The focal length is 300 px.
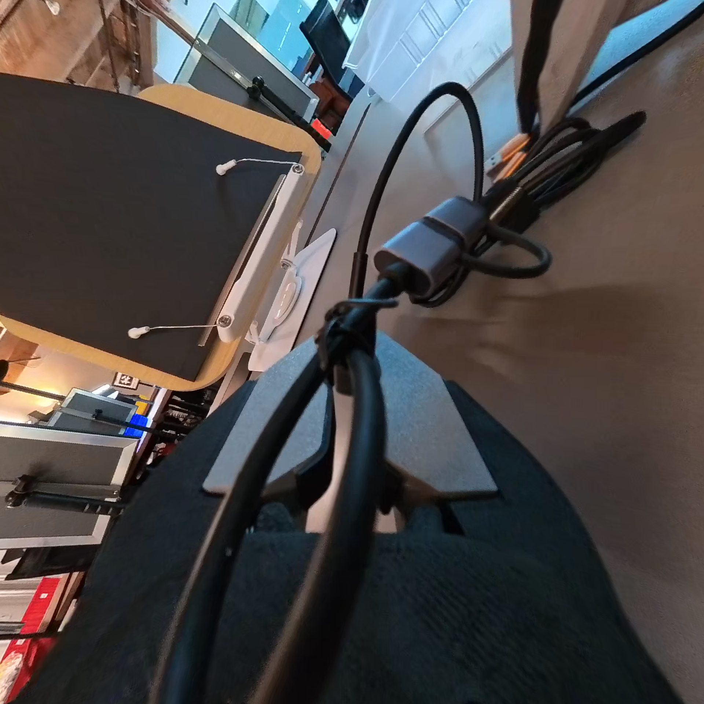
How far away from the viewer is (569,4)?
0.13 m

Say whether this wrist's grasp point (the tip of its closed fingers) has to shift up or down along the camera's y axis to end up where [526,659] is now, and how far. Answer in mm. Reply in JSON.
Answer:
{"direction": "down", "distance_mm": 57}

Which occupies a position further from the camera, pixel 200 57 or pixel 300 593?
pixel 200 57

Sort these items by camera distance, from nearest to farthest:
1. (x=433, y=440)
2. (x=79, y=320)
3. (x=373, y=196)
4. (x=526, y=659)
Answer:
(x=526, y=659) → (x=433, y=440) → (x=373, y=196) → (x=79, y=320)

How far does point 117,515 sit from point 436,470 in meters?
0.80

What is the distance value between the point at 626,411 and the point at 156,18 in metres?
7.29

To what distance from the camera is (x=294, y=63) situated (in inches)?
193.73

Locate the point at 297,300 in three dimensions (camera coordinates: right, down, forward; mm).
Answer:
(-78, -74, 426)

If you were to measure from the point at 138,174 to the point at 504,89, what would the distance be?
37.2cm

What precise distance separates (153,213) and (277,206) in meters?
0.14

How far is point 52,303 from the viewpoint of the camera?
28.8 cm

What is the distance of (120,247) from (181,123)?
0.561 ft

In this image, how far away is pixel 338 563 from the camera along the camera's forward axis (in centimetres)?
5.1

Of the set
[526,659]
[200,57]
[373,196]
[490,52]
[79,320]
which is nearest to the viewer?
[526,659]

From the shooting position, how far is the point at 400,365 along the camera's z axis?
0.10m

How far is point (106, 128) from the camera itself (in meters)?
0.34

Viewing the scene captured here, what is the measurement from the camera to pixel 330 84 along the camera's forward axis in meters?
2.23

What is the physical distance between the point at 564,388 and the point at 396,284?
0.08 m

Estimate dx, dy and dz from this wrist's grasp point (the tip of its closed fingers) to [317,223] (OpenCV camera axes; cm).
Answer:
(-6.1, -21.5, 37.7)

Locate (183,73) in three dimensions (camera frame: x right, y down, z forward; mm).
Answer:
(-398, -658, 697)

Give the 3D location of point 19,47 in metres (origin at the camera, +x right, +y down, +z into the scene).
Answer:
(-3.828, -3.507, 3.401)

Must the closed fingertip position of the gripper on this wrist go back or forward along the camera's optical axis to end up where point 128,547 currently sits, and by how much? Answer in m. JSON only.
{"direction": "back", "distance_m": 0.098}

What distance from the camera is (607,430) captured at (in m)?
0.10

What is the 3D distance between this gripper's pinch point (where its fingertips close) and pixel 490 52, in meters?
0.29

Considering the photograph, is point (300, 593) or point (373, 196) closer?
point (300, 593)

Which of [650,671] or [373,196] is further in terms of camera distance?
[373,196]

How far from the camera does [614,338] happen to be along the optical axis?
0.11 metres
